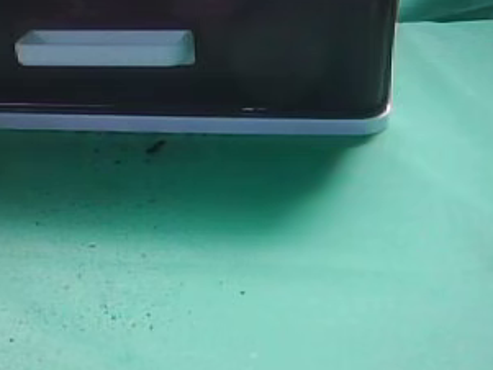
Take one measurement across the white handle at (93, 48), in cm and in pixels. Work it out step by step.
True size ~ 9.9 cm
Opposite edges: (17, 48), (194, 48)
Size in pixels = 194 - 17 = 177 px
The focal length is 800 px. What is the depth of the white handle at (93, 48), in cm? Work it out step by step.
Depth = focal length * true size / size in pixels = 800 * 9.9 / 177 = 44.7 cm
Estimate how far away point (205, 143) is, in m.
0.48
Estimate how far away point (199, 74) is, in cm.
47.7
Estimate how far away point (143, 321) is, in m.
0.35
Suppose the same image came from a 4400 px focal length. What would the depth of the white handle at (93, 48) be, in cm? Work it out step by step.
Depth = focal length * true size / size in pixels = 4400 * 9.9 / 177 = 246.1 cm
